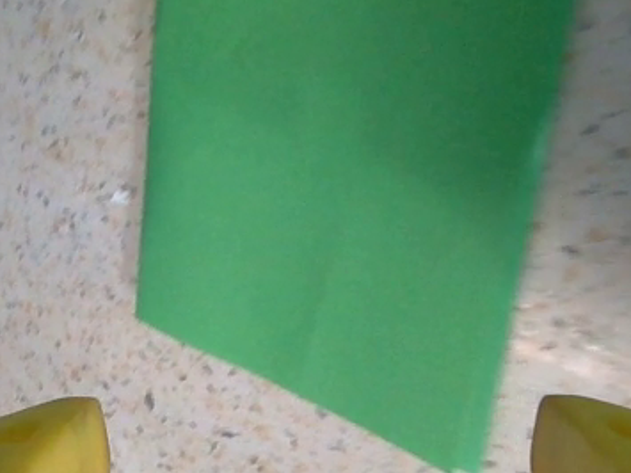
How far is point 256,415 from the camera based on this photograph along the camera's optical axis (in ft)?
0.59

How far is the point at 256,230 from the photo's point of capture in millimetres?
167

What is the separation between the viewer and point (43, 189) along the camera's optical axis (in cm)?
20.9

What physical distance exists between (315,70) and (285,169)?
2.4 centimetres

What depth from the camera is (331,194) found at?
153mm

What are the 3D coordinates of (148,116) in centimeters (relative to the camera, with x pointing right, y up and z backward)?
(-4.4, 3.1, -17.9)

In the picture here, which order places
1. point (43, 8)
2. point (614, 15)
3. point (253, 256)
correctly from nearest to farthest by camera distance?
point (614, 15) < point (253, 256) < point (43, 8)

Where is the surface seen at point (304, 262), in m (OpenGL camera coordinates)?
(-0.003, -0.006, -0.162)

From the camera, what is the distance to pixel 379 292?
6.00 inches

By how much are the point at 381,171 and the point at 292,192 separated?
0.02m

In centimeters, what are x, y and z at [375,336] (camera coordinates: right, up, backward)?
(1.3, -2.2, -15.6)

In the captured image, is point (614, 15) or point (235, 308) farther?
point (235, 308)

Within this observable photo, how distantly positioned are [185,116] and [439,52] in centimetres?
6.9

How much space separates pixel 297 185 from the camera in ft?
0.52

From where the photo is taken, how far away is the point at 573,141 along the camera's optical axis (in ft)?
0.40

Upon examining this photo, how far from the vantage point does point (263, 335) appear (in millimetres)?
173

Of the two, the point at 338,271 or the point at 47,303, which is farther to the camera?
the point at 47,303

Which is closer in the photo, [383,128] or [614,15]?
[614,15]

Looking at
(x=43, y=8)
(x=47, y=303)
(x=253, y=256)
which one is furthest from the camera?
(x=47, y=303)

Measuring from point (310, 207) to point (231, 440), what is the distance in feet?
0.23

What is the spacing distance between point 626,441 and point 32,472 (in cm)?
6.4

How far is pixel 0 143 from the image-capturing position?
21.6 cm
